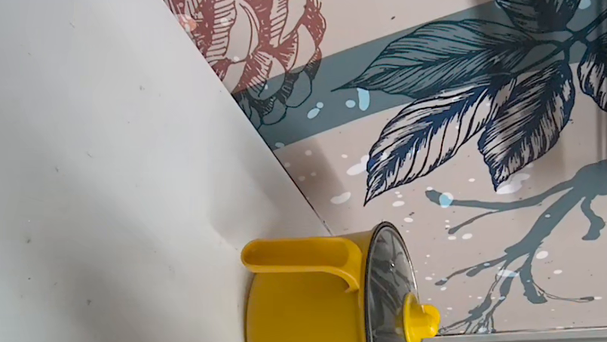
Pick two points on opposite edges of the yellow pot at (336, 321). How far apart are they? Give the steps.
Physical span ~ 17.0 cm
Opposite edges: (246, 334), (439, 323)
Span in pixels = sqrt((439 - 246)**2 + (334 - 323)**2) = 193 px
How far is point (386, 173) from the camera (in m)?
0.623
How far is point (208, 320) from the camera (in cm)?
41.3
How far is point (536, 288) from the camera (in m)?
0.804
